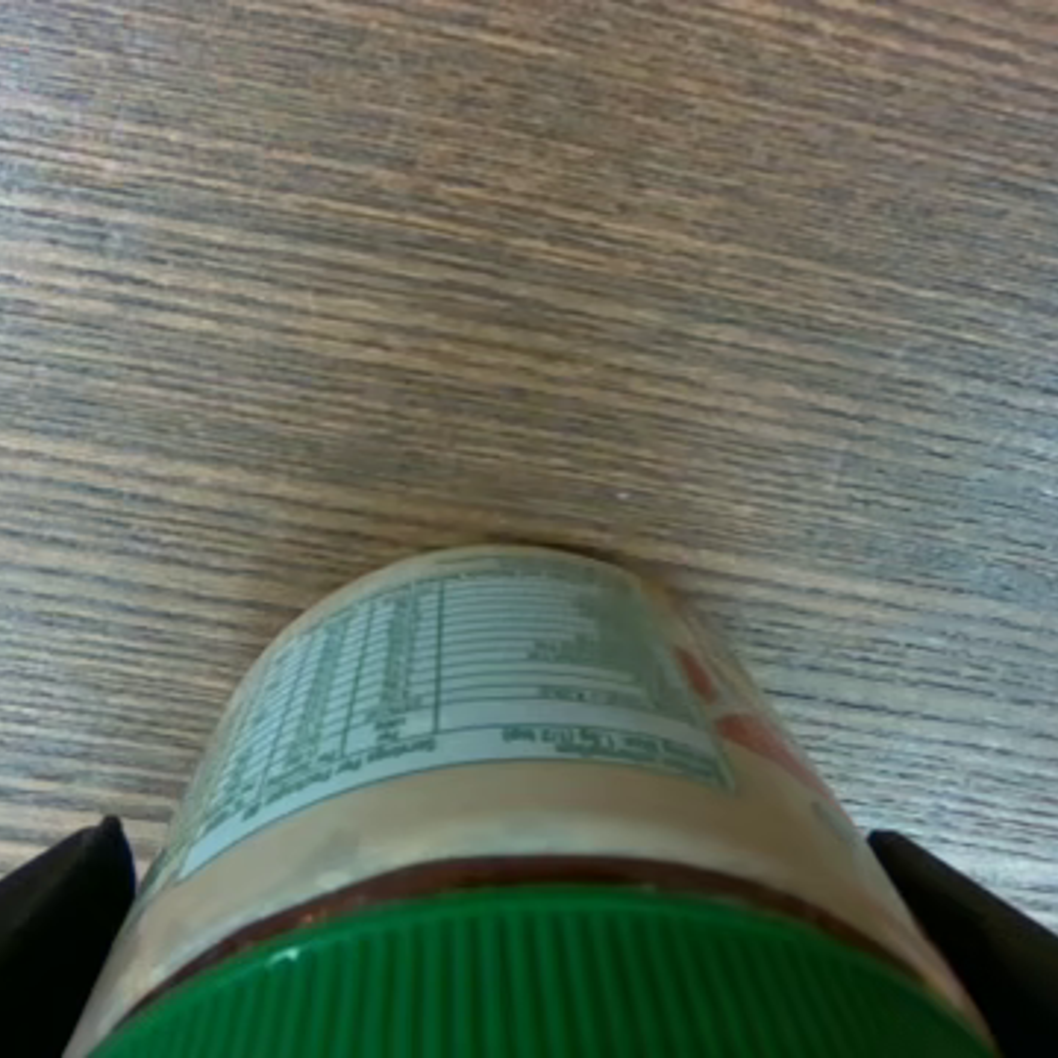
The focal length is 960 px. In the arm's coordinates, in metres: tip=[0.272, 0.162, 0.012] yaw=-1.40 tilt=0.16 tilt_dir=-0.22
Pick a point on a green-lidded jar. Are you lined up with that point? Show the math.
Green-lidded jar: pixel (515, 853)
Where the gripper would land: (478, 755)
Offset right in the image: about 0.000 m
Offset up in the image: about 0.024 m (measured in the arm's xy plane; from this camera angle, the point appears below the landing spot)
Image right, in the arm's axes = (cos(yaw), sin(yaw)) = (cos(-1.40), sin(-1.40)) = (0.170, -0.985)
Image up, in the arm's axes = (-sin(yaw), cos(yaw)) = (0.985, 0.170)
Move = offset right * image right + offset up * image up = 0.000 * (0.170, -0.985) + 0.024 * (0.985, 0.170) = (0.024, 0.004) m
Target = tip + move = (0.272, 0.162) + (0.024, 0.004) = (0.296, 0.166) m
Length of the move = sqrt(0.024^2 + 0.004^2) = 0.024 m
Lined up (within 0.02 m)? 0.024 >= 0.02, so no
